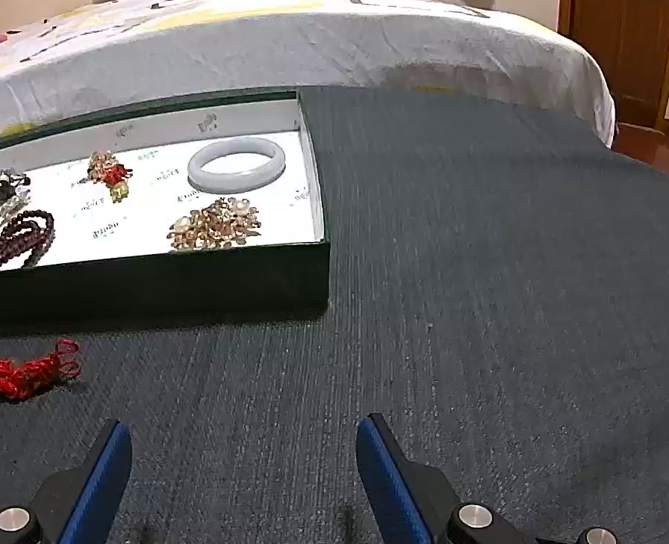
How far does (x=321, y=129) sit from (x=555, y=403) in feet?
0.96

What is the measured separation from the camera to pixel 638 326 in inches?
7.84

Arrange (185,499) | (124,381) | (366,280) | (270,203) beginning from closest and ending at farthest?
(185,499) < (124,381) < (366,280) < (270,203)

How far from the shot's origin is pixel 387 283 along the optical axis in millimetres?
220

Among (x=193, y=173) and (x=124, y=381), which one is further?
(x=193, y=173)

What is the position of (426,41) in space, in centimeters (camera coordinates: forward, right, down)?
(50.5, 12.3, -28.1)

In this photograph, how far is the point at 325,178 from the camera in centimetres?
30.1

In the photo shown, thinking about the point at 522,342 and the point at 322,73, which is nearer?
the point at 522,342

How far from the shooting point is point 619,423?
0.16 metres

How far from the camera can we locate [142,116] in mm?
336

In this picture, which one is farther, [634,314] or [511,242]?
[511,242]

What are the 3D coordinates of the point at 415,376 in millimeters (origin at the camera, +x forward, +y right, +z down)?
(178, 33, 41)

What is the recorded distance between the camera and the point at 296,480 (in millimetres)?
143

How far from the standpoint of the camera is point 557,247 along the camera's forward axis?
9.71 inches

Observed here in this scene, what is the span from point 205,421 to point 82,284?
0.09 m

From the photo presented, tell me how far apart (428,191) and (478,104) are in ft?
0.83

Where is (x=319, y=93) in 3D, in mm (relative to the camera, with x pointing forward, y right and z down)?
(488, -11, -199)

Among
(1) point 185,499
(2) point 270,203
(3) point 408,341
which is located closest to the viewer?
(1) point 185,499

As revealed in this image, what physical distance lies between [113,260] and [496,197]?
23.3cm

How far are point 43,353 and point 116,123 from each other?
0.23 meters

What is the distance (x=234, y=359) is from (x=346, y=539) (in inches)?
3.46

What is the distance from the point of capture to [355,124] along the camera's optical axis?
39.2 cm

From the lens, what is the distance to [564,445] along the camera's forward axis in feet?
0.50
